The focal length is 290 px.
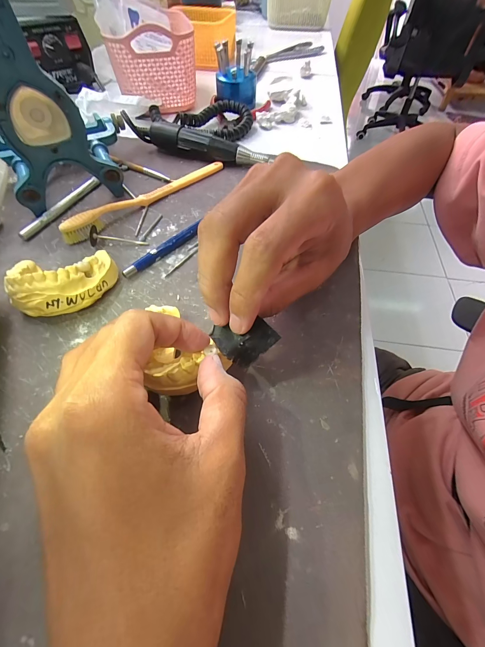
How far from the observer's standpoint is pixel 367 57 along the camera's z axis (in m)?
0.95

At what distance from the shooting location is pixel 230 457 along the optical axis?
111 mm

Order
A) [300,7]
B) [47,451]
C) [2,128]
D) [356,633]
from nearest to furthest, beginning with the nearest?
[47,451] → [356,633] → [2,128] → [300,7]

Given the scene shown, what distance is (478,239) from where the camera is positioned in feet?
0.96

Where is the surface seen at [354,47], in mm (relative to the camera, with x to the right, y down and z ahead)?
(338, -830, 859)

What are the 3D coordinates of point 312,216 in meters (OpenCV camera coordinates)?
(0.032, -0.049, 0.131)

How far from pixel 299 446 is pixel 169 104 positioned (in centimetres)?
47.9

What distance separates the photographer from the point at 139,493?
3.48 inches

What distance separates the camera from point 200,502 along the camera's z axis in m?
0.10

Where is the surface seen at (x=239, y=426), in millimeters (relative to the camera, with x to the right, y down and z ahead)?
(-1, 44, 122)

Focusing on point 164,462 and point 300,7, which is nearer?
point 164,462

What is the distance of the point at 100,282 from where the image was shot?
7.94 inches

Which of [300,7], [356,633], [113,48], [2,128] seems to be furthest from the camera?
[300,7]

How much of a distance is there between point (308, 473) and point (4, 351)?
20.4 centimetres

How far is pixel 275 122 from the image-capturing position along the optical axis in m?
0.41

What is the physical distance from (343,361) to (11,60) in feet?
0.97

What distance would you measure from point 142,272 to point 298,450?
0.17 m

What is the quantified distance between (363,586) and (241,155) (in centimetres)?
36.6

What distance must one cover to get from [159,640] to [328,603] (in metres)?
0.08

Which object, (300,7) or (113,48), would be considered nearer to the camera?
(113,48)

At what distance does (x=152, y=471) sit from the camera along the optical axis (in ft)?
0.30

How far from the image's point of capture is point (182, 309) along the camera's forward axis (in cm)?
20.9

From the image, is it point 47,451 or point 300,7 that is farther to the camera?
point 300,7
